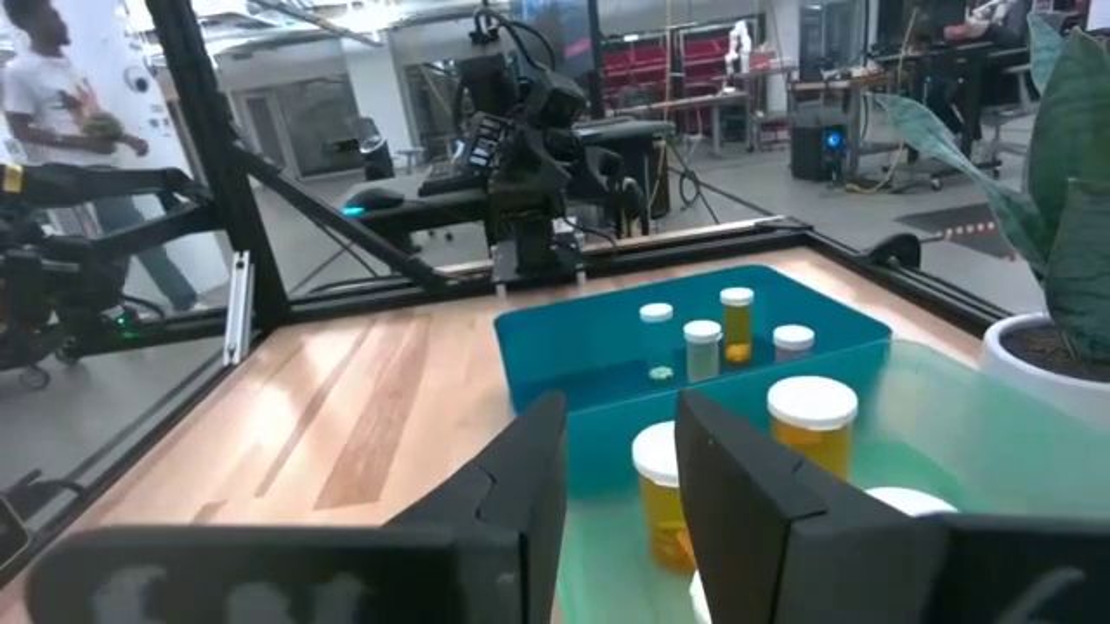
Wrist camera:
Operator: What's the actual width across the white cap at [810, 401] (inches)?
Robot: ~1.8 inches
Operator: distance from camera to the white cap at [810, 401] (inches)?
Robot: ~11.9 inches
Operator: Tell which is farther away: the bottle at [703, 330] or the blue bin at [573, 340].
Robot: the blue bin
